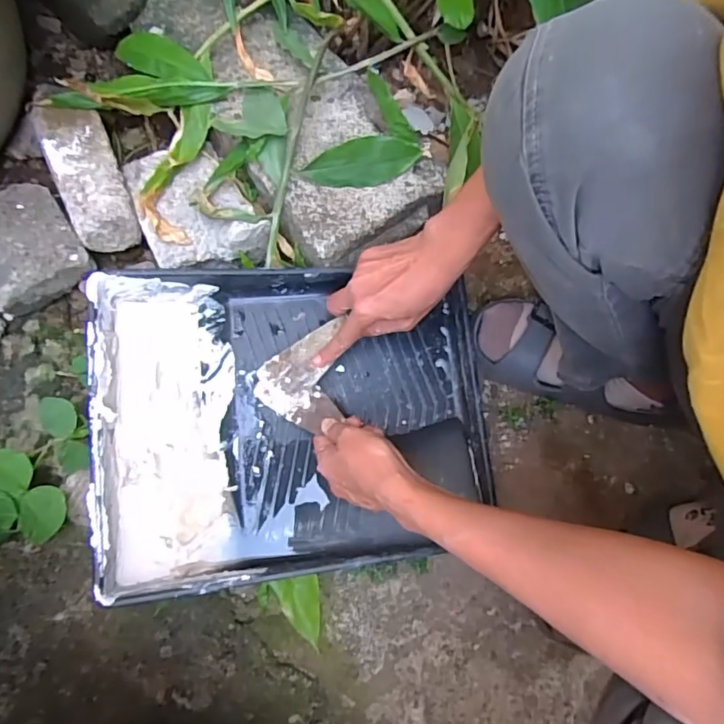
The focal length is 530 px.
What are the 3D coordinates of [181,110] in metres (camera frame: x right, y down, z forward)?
(-0.192, -0.267, 0.564)

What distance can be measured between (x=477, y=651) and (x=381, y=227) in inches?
16.72

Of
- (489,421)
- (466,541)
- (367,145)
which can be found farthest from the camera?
(489,421)

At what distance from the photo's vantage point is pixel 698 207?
24.0 centimetres

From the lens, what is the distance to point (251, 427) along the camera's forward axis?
0.51 meters

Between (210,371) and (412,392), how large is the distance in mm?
205

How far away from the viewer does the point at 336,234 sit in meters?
0.52

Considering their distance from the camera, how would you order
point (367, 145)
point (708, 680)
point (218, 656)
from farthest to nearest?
point (367, 145), point (218, 656), point (708, 680)

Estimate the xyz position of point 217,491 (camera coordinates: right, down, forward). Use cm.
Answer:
(-13.6, 12.1, 49.9)

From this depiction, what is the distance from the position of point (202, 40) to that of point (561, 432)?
58.4cm

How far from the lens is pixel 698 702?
0.22 meters

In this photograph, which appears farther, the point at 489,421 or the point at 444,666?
the point at 489,421

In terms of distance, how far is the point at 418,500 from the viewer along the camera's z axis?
0.37 m

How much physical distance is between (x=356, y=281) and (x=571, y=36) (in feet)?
0.85

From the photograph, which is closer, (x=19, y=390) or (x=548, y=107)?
(x=548, y=107)

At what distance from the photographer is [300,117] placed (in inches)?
21.89

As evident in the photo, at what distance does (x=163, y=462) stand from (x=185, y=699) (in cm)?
20.5

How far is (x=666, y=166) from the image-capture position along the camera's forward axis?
8.90 inches

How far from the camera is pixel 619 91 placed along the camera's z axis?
0.715 feet

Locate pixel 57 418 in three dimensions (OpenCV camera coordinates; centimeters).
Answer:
(-27.6, 5.1, 48.1)

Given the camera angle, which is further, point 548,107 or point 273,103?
point 273,103

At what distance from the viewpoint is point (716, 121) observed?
0.738 feet

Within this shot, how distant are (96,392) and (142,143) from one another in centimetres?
35.0
